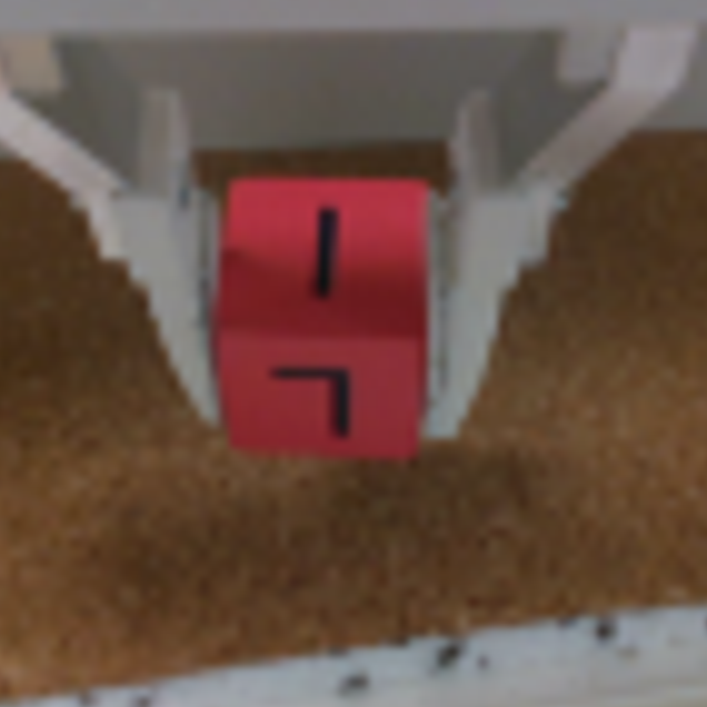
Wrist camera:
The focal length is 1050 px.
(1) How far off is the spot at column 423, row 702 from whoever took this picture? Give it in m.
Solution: The spot at column 423, row 702 sits about 0.186 m away.
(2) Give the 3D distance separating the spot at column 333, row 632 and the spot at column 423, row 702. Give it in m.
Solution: approx 0.020 m
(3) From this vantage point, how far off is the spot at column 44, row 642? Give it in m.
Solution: About 0.186 m.
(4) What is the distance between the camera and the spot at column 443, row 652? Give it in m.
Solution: It's 0.190 m away.
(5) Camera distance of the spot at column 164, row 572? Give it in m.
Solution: Maybe 0.201 m.
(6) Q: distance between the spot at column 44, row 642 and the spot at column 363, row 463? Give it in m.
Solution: About 0.080 m, straight-line.
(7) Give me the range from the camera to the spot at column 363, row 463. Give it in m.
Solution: Looks like 0.236 m.
